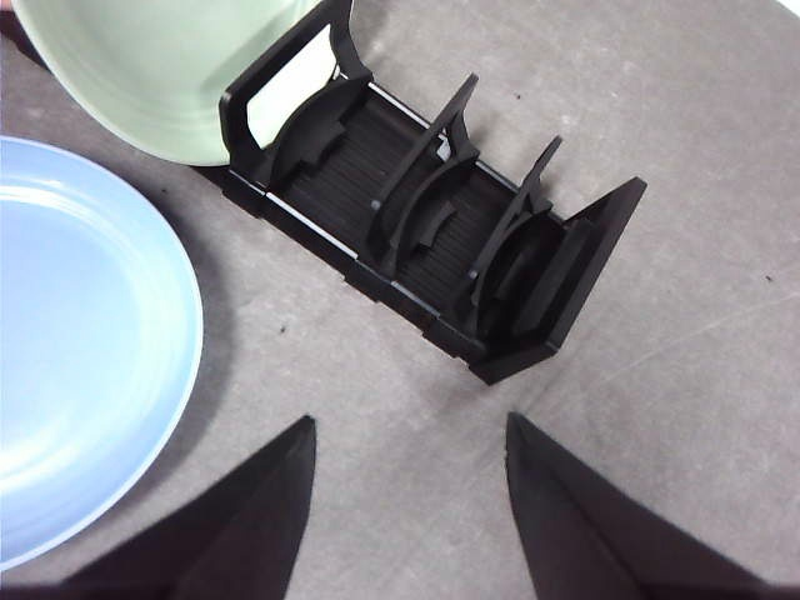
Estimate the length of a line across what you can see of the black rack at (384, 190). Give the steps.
Real size ≈ 19.2 cm
Opposite edges: (240, 77), (586, 295)
Size in pixels = √((586 - 240)² + (295 - 77)²) = 409 px
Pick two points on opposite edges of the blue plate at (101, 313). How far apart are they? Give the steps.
Real size ≈ 15.9 cm
Opposite edges: (101, 168), (101, 514)
Size in pixels = 514 - 168 = 346 px
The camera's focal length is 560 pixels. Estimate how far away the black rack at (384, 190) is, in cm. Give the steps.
Depth = focal length × real size / size in pixels = 560 × 19.2 / 409 = 26.3 cm
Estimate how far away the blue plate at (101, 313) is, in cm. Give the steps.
Depth = focal length × real size / size in pixels = 560 × 15.9 / 346 = 25.7 cm
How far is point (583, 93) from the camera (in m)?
0.42
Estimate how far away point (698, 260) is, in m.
0.40
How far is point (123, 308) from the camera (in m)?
0.28
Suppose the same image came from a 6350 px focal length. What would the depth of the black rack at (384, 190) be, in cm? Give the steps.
Depth = focal length × real size / size in pixels = 6350 × 19.2 / 409 = 298.1 cm
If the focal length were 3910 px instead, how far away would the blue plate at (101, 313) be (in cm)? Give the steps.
Depth = focal length × real size / size in pixels = 3910 × 15.9 / 346 = 179.7 cm
